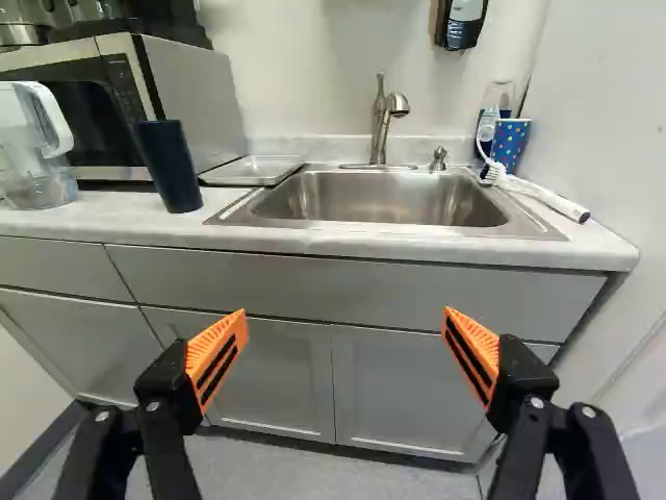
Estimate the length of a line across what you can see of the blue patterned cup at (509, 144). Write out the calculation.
True size ≈ 8.4 cm
Edge pixels: (494, 141), (524, 147)
Size in pixels = √((524 - 494)² + (147 - 141)²) = 31 px
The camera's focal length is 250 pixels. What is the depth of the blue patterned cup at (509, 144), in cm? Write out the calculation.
Distance from the camera = focal length × true size / size in pixels = 250 × 8.4 / 31 = 67.7 cm
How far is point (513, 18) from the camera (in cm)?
66.2
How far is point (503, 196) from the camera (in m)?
0.57
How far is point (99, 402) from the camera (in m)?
0.93
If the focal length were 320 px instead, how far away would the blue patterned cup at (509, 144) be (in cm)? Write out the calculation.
Distance from the camera = focal length × true size / size in pixels = 320 × 8.4 / 31 = 86.7 cm
